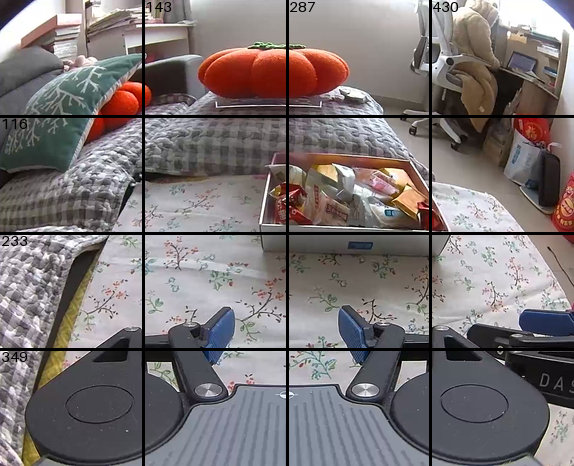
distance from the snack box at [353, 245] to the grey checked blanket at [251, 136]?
27.9 cm.
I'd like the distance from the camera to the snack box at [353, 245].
32.4 cm.
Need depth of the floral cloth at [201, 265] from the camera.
32.0 cm.
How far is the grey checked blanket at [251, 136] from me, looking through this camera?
45.4 cm.
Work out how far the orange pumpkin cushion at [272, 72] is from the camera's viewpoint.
44.7 cm.
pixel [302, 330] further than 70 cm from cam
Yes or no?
No.
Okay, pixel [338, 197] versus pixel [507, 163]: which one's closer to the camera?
Pixel [338, 197].
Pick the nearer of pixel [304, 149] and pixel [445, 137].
Pixel [304, 149].
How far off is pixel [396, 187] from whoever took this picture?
36.8 cm.
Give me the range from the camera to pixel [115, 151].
43.0 cm.
